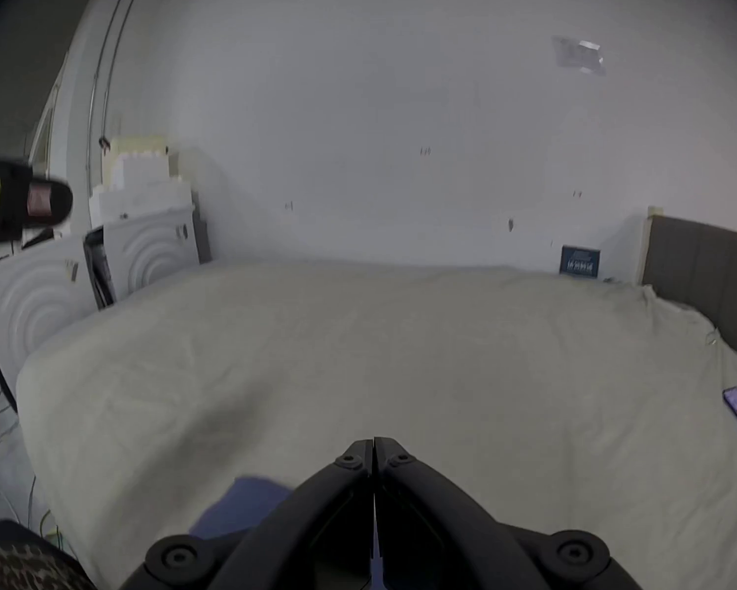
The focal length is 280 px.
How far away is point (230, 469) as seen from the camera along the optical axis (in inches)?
9.17

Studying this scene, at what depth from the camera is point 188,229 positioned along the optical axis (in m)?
1.318

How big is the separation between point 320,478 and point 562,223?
1.181 meters

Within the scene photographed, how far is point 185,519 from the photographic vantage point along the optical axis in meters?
0.167

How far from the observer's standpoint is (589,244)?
87.7cm

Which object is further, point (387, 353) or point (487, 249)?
point (487, 249)

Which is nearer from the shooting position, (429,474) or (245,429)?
(429,474)

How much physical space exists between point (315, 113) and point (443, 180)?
2.132 feet

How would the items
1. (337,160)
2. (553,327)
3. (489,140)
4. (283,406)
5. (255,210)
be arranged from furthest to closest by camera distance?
(255,210), (337,160), (489,140), (553,327), (283,406)

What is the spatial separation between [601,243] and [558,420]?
3.231 feet

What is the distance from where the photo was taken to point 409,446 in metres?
0.264

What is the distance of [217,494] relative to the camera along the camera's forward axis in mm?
202

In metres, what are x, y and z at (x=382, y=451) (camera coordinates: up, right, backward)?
(-0.055, 0.005, -0.088)

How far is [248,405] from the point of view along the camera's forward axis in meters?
0.330

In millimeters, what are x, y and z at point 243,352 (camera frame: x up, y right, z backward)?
(-99, -223, -459)

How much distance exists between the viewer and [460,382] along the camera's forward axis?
14.16 inches

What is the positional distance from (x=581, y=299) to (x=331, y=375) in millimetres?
696

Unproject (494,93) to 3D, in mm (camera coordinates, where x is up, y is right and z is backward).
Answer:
(789, 471, -835)

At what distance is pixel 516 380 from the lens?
13.78 inches

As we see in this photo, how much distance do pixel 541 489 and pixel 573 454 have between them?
0.216 feet

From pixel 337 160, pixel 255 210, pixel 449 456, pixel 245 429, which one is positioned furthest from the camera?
pixel 255 210

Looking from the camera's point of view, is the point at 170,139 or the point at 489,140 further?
the point at 170,139

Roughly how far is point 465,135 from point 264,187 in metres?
0.953
